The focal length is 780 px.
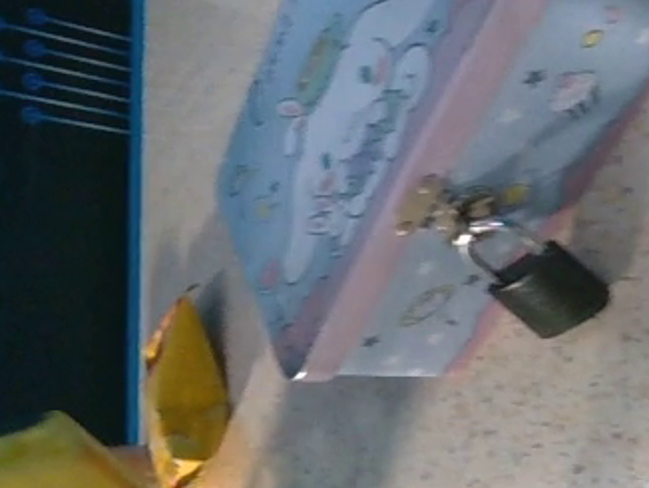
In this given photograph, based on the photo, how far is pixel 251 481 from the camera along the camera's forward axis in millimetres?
481

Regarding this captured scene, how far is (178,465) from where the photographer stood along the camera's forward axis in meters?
0.489

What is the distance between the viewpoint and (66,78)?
84.6cm

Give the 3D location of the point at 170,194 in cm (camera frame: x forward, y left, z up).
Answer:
(68.4, 12.9, 4.1)

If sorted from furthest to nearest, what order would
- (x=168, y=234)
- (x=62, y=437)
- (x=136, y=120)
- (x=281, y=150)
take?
(x=136, y=120)
(x=168, y=234)
(x=281, y=150)
(x=62, y=437)

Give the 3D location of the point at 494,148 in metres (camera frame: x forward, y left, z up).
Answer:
(0.239, -0.053, 0.029)

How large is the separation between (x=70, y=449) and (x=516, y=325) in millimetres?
183

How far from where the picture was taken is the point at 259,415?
1.573 feet

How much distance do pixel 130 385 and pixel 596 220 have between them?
0.613 meters

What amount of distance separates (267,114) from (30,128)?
560 millimetres

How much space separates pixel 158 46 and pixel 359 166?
562mm

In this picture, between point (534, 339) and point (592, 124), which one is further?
point (534, 339)

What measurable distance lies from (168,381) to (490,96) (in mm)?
352

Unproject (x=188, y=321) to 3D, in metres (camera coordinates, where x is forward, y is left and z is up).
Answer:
(0.531, 0.090, -0.052)

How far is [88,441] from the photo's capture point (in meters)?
0.153

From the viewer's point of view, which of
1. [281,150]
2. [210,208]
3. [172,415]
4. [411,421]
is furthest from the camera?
[210,208]

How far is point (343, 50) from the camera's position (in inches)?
10.84

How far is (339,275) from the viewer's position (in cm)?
26.0

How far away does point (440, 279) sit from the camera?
10.66 inches

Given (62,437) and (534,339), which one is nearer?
(62,437)

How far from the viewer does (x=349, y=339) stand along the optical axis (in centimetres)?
27.4

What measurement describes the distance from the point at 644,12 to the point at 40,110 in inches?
27.92

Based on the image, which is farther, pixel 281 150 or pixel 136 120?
pixel 136 120
